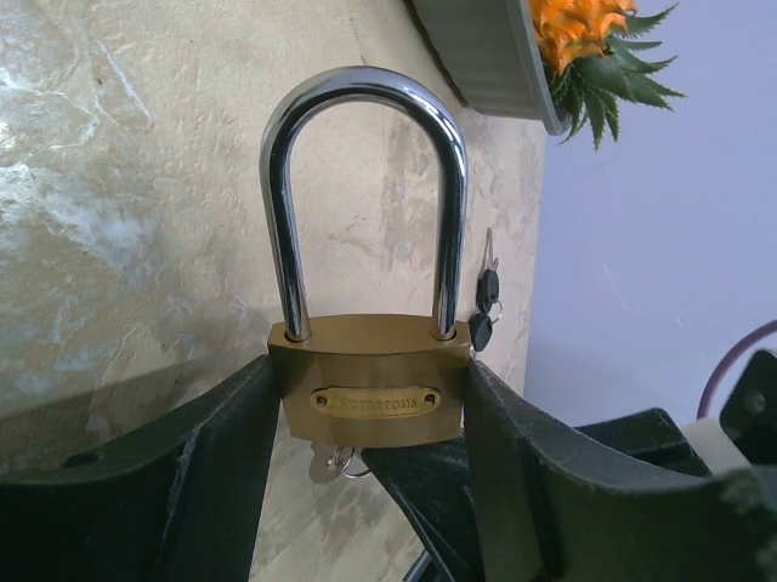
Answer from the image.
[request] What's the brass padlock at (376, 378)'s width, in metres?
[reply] I'd put it at 0.046 m.
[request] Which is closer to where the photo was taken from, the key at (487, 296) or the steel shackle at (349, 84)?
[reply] I'd say the steel shackle.
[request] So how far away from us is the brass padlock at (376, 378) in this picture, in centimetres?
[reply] Its depth is about 13.1 cm.
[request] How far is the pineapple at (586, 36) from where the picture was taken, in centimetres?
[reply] Maybe 23.8 cm.
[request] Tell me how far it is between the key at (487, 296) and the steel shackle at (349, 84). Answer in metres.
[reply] That's roughly 0.311 m.
